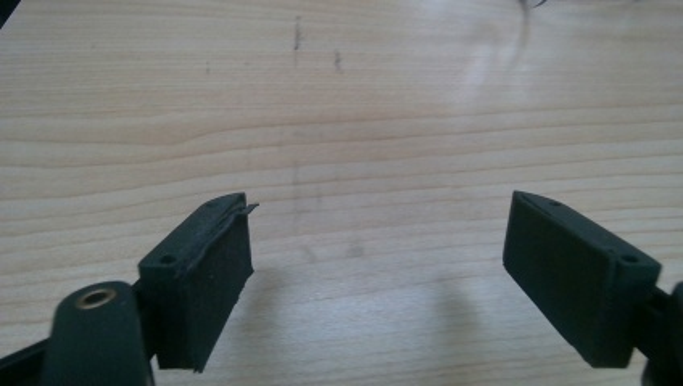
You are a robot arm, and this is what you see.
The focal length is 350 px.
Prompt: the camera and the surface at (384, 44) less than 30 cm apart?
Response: Yes

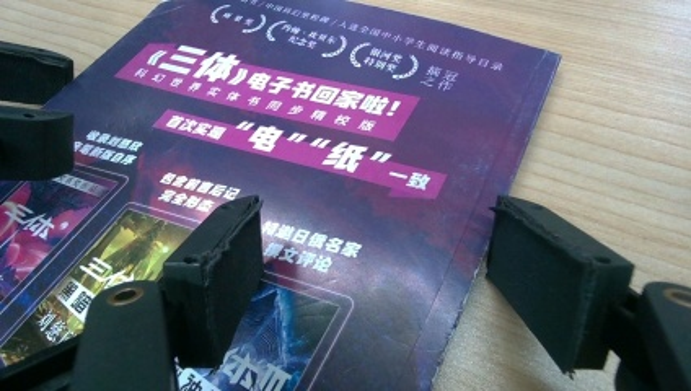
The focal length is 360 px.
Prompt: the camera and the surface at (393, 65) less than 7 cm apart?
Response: No

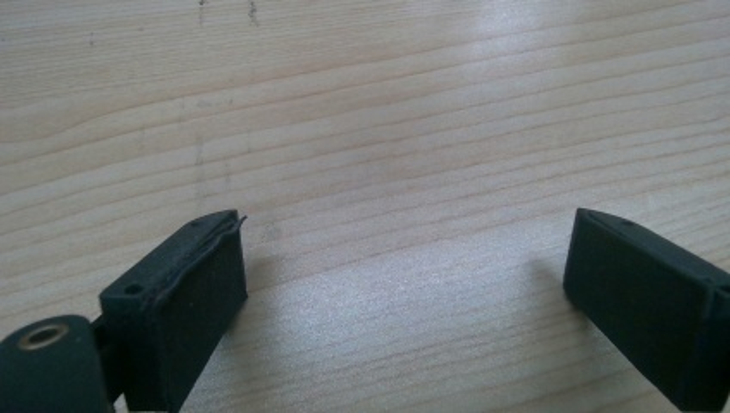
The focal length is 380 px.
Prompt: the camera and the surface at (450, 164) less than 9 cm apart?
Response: No

